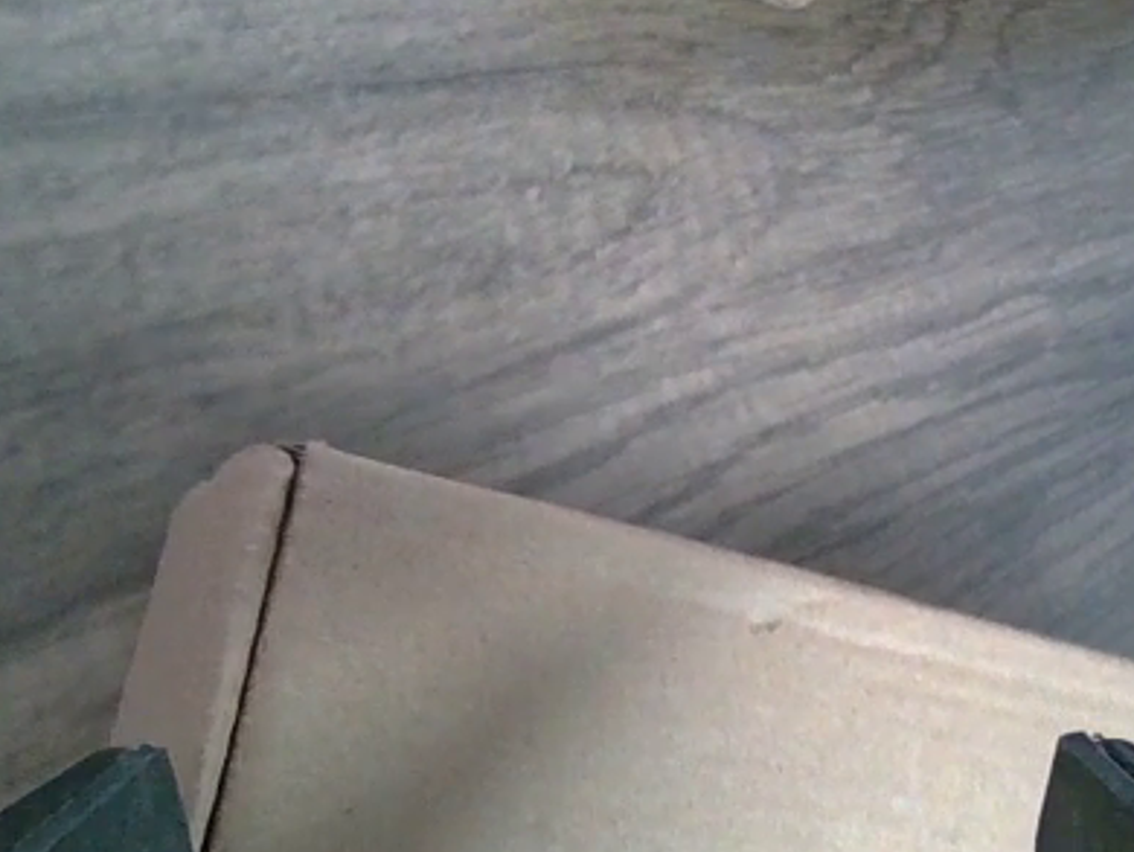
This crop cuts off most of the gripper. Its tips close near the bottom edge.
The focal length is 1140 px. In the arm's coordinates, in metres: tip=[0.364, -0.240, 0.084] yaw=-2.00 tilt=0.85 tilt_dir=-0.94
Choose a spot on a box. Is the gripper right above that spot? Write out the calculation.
Box: pixel (574, 798)
Where the gripper would land: (492, 799)
Error right in the image ≈ 0.009 m
Error up in the image ≈ 0.000 m
Image right, in the arm's axes = (cos(yaw), sin(yaw)) = (cos(-2.00), sin(-2.00)) = (-0.416, -0.909)
Image up, in the arm's axes = (-sin(yaw), cos(yaw)) = (0.909, -0.416)
Move = error right × image right + error up × image up = 0.009 × (-0.416, -0.909) + 0.000 × (0.909, -0.416) = (-0.004, -0.008) m
Goal = tip + move = (0.364, -0.240) + (-0.004, -0.008) = (0.360, -0.248) m
Length of the move = √((-0.004)² + (-0.008)²) = 0.009 m
Lined up (within 0.02 m)? 0.009 < 0.02, so yes
